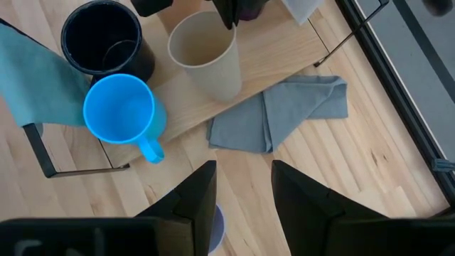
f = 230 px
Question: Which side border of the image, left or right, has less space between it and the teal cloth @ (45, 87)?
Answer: left

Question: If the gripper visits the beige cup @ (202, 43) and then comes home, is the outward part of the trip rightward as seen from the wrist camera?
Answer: no

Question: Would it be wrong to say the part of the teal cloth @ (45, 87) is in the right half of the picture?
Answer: yes

